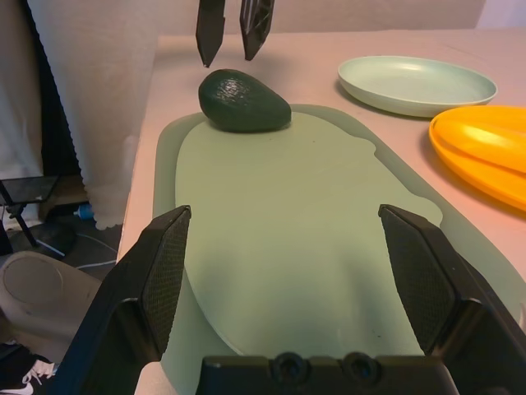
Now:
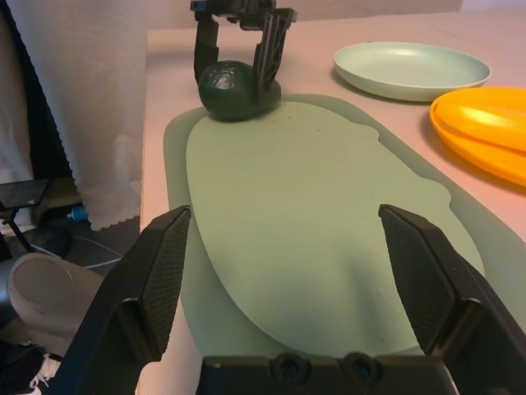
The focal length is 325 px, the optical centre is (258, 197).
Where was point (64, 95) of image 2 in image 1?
[77, 95]
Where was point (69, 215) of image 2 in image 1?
[75, 212]
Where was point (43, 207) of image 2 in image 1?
[50, 204]
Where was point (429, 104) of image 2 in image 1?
[430, 120]
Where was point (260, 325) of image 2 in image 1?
[228, 338]
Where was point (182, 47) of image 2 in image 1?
[190, 53]
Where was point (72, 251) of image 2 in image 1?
[76, 248]
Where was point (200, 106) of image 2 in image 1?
[198, 112]
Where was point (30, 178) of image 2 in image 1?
[40, 174]
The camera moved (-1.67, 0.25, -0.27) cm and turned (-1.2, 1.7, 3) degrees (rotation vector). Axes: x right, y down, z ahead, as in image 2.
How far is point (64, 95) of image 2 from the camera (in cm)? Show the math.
Same point in image 1: (77, 95)
Lens distortion: small
Without the rotation = (77, 95) rotated by (1.2, -1.7, -3) degrees = (57, 96)
Shift in x = 57 - 64 = -7 px, too small to triangulate
Estimated depth ≈ 93.4 cm
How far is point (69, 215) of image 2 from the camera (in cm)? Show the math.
Same point in image 1: (75, 212)
Lens distortion: small
Without the rotation = (75, 212) rotated by (1.2, -1.7, -3) degrees = (63, 215)
Shift in x = 63 - 69 = -6 px, too small to triangulate
Estimated depth ≈ 116.4 cm
